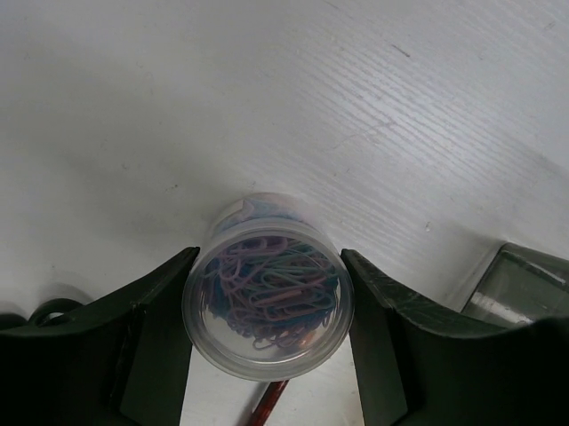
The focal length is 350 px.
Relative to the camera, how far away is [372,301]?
98mm

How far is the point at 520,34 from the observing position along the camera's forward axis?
149 mm

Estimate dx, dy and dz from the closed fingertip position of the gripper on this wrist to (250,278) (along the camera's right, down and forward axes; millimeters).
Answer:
(-7, 5, -28)

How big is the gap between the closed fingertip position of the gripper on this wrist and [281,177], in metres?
0.04

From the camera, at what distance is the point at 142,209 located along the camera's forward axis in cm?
15.7

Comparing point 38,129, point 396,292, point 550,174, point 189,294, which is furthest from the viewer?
point 550,174

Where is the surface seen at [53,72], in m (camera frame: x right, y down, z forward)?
(-0.094, -0.059, 0.139)

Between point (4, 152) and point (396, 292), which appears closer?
point (396, 292)

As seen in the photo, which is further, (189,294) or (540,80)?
(540,80)

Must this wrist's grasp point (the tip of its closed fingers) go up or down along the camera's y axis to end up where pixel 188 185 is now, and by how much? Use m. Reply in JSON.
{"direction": "up", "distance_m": 0.031}

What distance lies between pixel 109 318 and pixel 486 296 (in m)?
0.17

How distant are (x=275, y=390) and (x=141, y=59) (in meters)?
0.17

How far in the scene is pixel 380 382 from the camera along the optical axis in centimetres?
9.1

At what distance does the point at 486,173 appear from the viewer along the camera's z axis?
6.50 inches

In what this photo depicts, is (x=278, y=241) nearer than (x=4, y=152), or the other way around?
(x=278, y=241)

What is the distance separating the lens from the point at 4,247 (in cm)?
15.6

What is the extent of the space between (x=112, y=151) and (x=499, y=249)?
191 mm

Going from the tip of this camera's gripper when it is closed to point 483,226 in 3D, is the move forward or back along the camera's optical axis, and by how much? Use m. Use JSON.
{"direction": "forward", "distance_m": 0.023}

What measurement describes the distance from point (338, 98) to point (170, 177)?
0.08 meters

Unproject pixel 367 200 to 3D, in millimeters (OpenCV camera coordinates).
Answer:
(38, -8, 164)

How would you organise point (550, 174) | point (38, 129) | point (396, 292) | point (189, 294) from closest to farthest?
point (396, 292) → point (189, 294) → point (38, 129) → point (550, 174)

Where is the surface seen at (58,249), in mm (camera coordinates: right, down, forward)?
(-105, 15, 158)

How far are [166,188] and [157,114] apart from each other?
0.03 m

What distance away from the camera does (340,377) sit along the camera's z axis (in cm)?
19.0

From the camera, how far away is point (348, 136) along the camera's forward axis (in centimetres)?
15.5

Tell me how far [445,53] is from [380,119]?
0.128 ft

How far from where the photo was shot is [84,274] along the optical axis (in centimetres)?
16.2
